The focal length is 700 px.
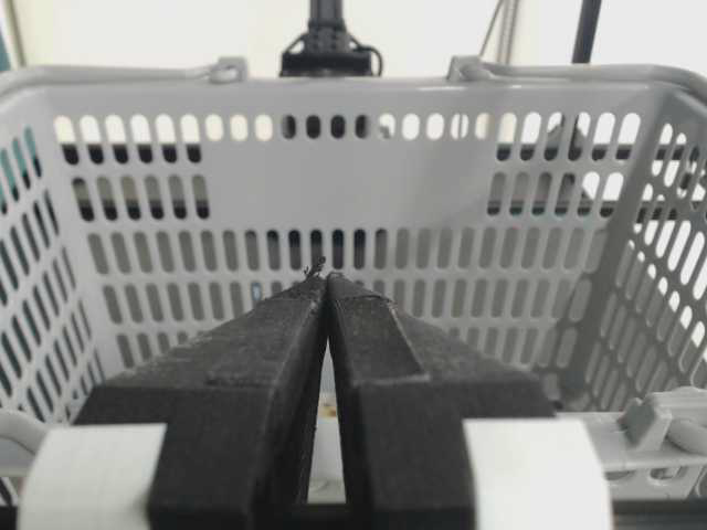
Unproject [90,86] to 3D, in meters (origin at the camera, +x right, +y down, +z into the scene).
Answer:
(-0.144, -0.100, 0.402)

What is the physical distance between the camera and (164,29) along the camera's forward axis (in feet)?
3.675

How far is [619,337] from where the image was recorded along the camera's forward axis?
0.497 meters

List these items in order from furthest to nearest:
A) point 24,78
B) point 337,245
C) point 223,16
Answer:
1. point 223,16
2. point 337,245
3. point 24,78

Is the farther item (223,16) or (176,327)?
(223,16)

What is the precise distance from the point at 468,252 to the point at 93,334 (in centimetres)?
28.3

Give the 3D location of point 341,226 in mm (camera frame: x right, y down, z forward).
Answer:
(1, -23, 484)

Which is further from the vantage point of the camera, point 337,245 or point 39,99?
point 337,245

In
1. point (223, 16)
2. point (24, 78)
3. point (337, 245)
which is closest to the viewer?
point (24, 78)

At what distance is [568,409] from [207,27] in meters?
0.845

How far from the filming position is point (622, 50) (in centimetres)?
128.8

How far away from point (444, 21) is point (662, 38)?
45.2 cm

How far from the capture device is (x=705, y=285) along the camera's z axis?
398 millimetres

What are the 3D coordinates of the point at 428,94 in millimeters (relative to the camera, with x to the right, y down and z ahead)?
(52, -98, 413)

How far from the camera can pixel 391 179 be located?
1.526 ft

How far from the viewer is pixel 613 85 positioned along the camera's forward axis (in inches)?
16.38

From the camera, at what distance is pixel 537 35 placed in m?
1.185

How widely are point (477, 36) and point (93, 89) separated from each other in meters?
0.861

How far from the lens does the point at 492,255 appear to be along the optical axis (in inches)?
20.58

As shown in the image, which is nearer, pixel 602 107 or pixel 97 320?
pixel 602 107

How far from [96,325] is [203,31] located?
73.8 centimetres

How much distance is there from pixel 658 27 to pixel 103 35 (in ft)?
3.184

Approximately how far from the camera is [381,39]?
44.33 inches
